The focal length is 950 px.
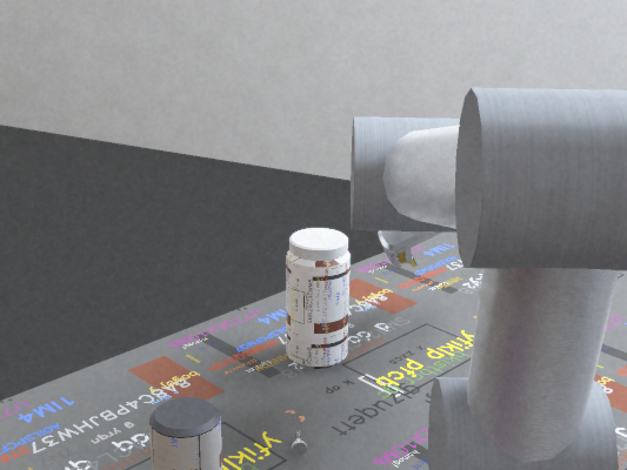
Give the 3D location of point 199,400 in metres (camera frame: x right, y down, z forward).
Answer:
(-0.087, 0.126, 0.726)

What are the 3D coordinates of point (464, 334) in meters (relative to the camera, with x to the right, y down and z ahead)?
(0.179, 0.118, 1.128)

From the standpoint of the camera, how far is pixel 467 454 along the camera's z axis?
0.639 meters

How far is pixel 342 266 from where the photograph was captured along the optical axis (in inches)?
39.66

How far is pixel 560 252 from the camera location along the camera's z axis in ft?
1.740

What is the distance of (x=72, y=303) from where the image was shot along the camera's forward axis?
2786 millimetres

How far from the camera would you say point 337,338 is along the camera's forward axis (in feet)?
3.392

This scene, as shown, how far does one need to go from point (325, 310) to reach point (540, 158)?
530mm

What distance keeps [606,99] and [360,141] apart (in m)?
0.339

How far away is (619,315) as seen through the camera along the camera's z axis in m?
1.181

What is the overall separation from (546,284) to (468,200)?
0.222ft

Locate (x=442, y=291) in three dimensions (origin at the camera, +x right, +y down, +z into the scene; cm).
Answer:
(17.0, 7.5, 124.0)

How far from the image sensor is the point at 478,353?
0.626 m

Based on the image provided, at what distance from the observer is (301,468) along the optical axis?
34.32 inches

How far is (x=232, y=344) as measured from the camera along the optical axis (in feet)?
3.594

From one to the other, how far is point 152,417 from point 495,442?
0.825 ft

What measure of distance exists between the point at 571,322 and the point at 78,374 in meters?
0.622
